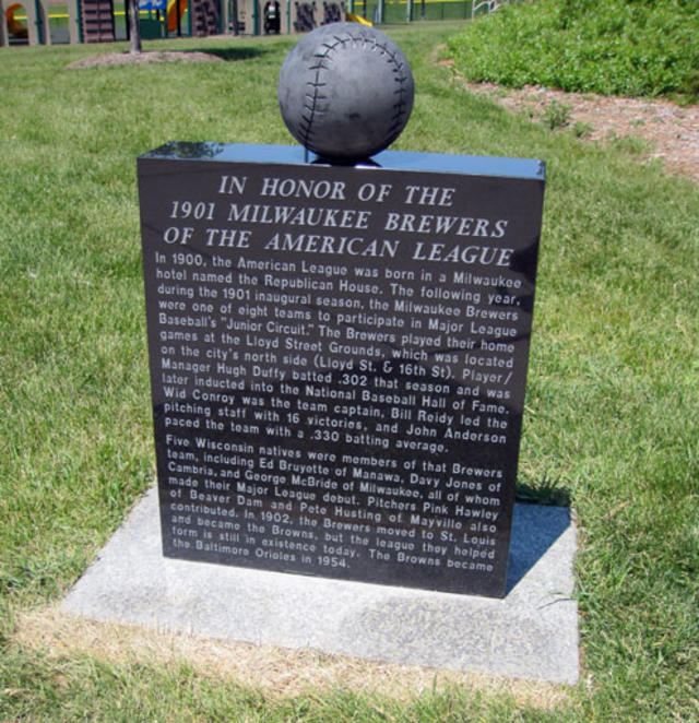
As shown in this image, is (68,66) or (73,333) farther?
(68,66)

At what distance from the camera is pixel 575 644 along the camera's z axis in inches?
116

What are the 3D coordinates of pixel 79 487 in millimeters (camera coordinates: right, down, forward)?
(-1150, 537, 3730)

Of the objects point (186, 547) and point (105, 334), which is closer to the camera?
point (186, 547)

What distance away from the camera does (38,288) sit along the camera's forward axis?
570cm

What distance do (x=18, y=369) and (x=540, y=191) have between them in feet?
10.4

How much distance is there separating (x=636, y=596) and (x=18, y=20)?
39.0 meters

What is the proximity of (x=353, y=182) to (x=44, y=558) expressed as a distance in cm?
184

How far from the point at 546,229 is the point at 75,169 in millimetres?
4422

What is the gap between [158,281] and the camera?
3092 mm

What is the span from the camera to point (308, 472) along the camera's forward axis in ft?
10.5

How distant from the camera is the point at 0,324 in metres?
5.22

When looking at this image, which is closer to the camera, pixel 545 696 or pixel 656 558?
pixel 545 696

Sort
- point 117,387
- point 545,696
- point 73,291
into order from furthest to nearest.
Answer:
point 73,291
point 117,387
point 545,696

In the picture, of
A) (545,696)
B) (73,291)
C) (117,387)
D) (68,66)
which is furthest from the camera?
(68,66)

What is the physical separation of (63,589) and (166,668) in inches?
23.9

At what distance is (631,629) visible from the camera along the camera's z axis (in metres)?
2.97

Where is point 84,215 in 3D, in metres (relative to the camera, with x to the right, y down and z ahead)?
(-2.13, -1.17, 7.06)

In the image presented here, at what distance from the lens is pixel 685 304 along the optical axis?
568 centimetres

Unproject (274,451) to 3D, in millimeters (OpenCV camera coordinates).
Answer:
(-275, 331, 3225)

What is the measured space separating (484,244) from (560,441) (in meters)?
1.65

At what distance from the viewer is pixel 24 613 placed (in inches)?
120

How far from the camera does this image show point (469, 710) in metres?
2.67
